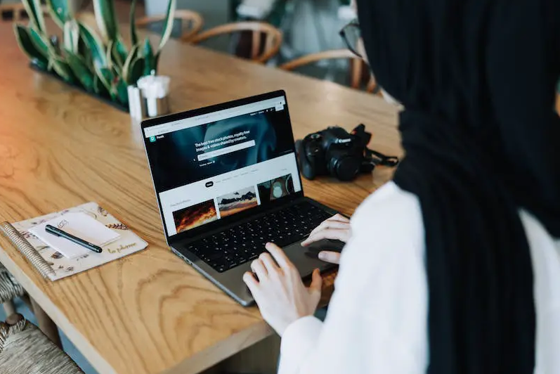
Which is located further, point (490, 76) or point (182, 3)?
point (182, 3)

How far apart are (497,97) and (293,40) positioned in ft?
14.0

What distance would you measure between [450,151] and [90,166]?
979 mm

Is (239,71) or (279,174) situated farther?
(239,71)

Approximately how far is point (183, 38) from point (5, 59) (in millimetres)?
1046

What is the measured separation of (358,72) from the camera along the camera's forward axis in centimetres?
253

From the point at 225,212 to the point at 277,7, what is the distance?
12.4 ft

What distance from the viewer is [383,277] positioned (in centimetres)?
68

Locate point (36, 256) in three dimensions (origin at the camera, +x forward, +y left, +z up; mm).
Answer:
(1011, 405, -115)

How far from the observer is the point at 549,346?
775mm

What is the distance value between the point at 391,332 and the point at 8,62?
2.09 meters

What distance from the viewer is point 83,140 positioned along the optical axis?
159 cm

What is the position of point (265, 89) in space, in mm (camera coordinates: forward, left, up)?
(2043, 47, 323)

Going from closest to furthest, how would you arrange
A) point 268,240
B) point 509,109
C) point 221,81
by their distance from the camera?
point 509,109 < point 268,240 < point 221,81

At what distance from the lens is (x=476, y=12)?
626 millimetres

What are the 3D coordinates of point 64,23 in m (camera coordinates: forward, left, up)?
(1.97, 0.69, 0.53)

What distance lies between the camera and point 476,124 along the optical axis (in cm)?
68

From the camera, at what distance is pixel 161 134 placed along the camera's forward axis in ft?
3.41

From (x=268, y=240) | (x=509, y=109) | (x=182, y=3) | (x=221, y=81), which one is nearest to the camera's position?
(x=509, y=109)

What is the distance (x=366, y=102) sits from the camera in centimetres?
191

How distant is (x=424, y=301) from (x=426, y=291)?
0.01 meters

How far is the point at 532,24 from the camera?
0.62 m

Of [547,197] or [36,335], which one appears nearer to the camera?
[547,197]
